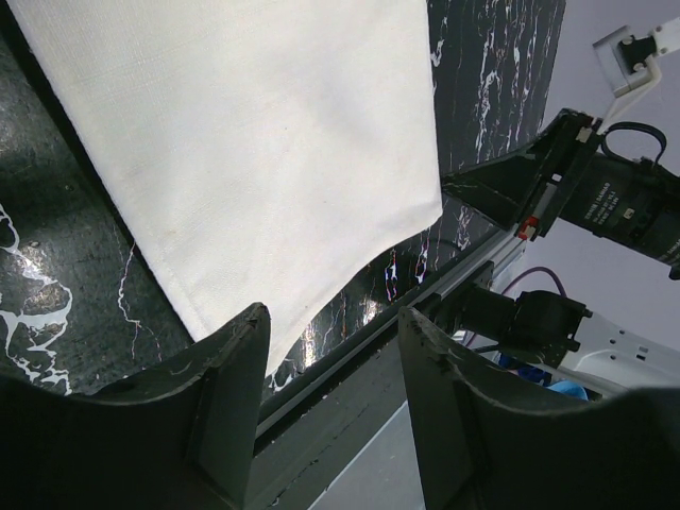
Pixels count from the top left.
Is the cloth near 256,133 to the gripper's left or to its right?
Left
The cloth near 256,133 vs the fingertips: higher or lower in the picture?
Higher
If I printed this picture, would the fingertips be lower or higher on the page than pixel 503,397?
Higher
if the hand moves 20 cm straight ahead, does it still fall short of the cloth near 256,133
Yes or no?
No
